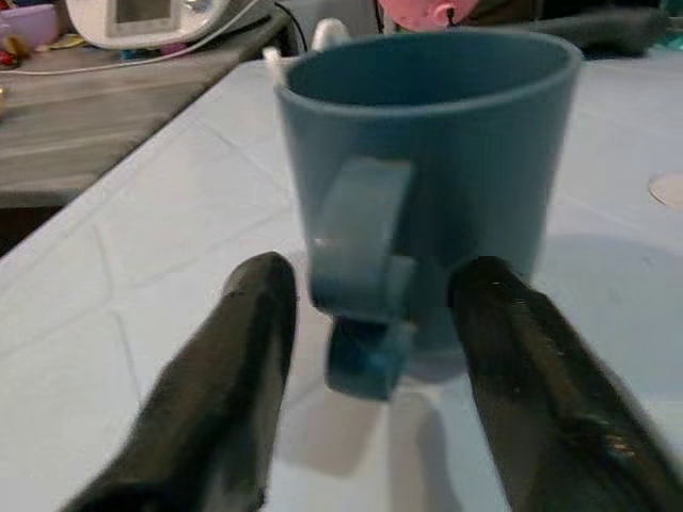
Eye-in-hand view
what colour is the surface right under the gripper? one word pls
white

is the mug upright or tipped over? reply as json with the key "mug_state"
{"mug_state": "upright"}

between the spot at pixel (673, 194) and the spot at pixel (490, 441) which is further from camera
The spot at pixel (673, 194)

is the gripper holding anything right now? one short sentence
no, its fingers are open on either side of the mug's handle but don't seem to be gripping it.

Find the distance between the handle seen at (363, 251) and the camera.
79 mm

I want to know how far the spot at pixel (423, 179) is from the camera.
88 mm

